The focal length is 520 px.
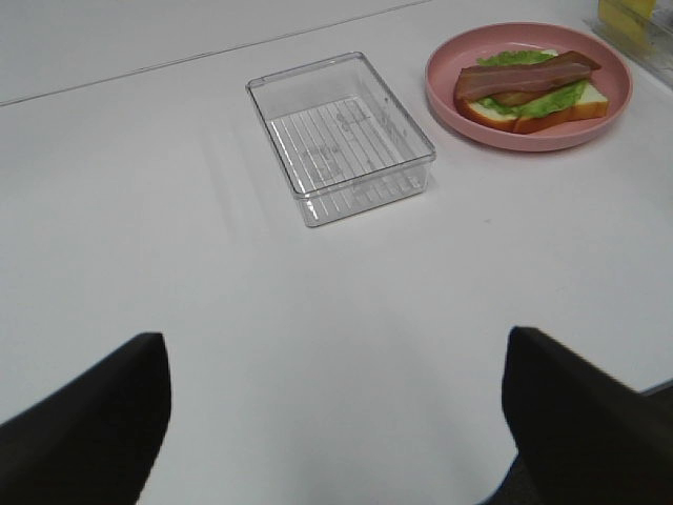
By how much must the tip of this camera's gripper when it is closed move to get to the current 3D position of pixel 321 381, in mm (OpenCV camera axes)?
(-10, 79, 258)

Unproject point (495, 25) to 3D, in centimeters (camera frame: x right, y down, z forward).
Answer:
(19.1, -24.2, 62.0)

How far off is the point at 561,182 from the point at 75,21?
70.8 cm

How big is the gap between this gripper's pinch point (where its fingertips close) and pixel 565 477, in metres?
0.05

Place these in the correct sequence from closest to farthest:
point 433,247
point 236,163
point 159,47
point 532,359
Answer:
1. point 532,359
2. point 433,247
3. point 236,163
4. point 159,47

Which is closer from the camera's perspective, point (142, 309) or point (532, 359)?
point (532, 359)

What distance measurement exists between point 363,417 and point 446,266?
146 millimetres

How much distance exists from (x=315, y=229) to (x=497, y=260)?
16.1cm

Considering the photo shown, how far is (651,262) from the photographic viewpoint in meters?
0.42

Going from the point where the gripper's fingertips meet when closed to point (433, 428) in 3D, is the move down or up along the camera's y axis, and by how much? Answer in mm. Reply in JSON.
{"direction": "down", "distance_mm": 102}

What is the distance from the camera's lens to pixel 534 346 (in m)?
0.11

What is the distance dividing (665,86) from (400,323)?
42.0 cm

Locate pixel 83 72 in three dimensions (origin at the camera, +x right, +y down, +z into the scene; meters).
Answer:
(-0.325, -0.204, 0.679)

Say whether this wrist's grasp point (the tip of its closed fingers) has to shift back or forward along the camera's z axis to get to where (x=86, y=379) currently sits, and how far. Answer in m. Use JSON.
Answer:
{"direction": "back", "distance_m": 0.027}

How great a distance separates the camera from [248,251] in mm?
464

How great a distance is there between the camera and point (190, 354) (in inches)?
15.78

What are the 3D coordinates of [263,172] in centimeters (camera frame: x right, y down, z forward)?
(-7.3, -5.9, 53.1)

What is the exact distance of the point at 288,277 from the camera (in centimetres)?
44.2

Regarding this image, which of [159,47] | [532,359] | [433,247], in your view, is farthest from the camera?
[159,47]

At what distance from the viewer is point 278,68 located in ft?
2.14

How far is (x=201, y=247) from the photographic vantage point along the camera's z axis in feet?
1.54

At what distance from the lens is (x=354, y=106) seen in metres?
0.59

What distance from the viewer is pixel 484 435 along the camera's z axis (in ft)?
1.13

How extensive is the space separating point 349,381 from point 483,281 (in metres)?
0.14

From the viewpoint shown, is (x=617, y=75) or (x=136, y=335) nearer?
(x=136, y=335)

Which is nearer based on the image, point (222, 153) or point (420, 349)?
point (420, 349)

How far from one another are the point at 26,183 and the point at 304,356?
36.4cm
